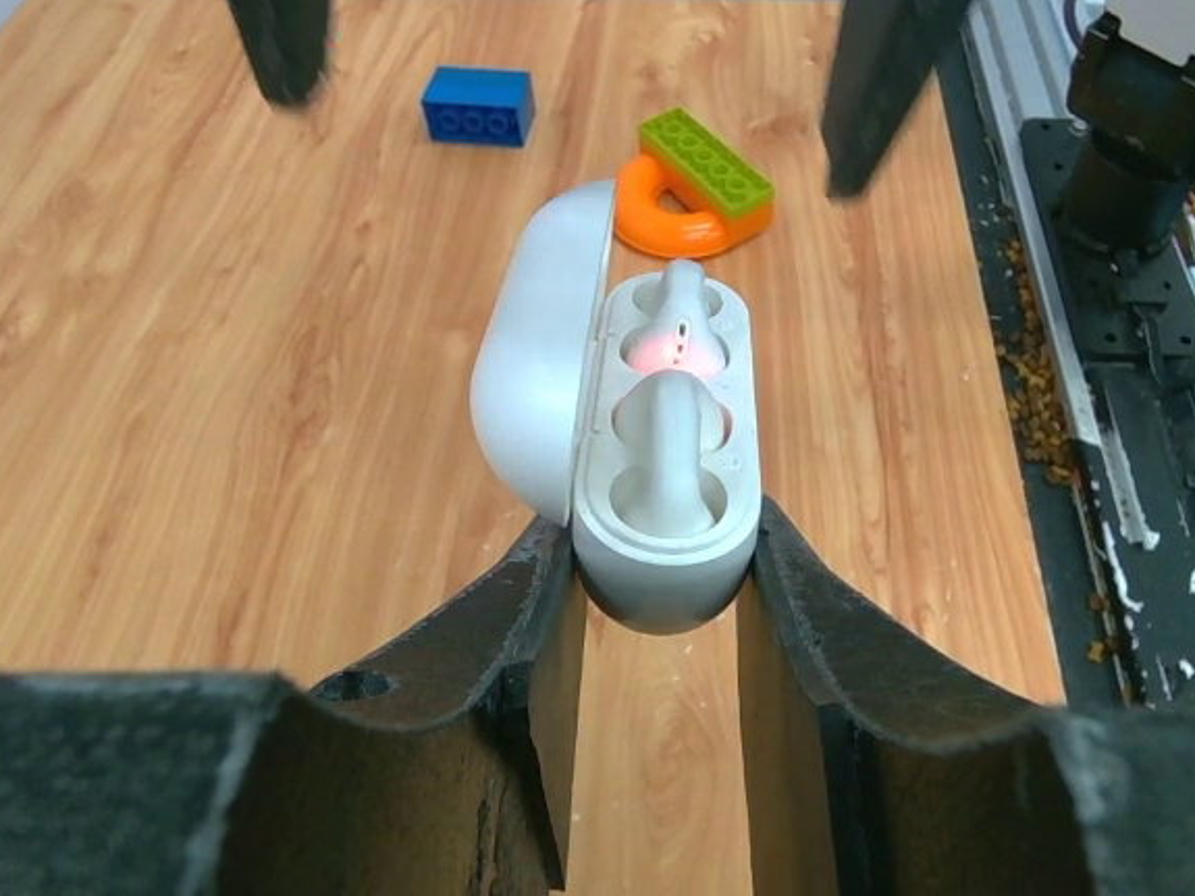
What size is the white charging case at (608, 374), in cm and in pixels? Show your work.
Actual span ≈ 5.0 cm
Opposite edges: (515, 255), (750, 554)
Span in the image = sqrt((750 - 515)^2 + (554 - 255)^2) = 380 px
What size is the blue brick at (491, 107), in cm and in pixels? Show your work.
Actual span ≈ 7.0 cm
Opposite edges: (422, 102), (532, 110)
Span in the image = sqrt((532 - 422)^2 + (110 - 102)^2) = 110 px
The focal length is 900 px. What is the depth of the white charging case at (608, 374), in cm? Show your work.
Distance from the camera = focal length * actual span / span in the image = 900 * 5.0 / 380 = 11.8 cm
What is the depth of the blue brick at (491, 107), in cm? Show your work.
Distance from the camera = focal length * actual span / span in the image = 900 * 7.0 / 110 = 57.3 cm
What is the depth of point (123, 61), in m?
0.66
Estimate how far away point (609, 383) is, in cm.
12.4
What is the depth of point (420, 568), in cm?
41.7
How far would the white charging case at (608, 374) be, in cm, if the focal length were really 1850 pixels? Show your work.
Distance from the camera = focal length * actual span / span in the image = 1850 * 5.0 / 380 = 24.3 cm
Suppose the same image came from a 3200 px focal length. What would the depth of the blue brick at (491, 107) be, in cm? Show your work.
Distance from the camera = focal length * actual span / span in the image = 3200 * 7.0 / 110 = 203.6 cm
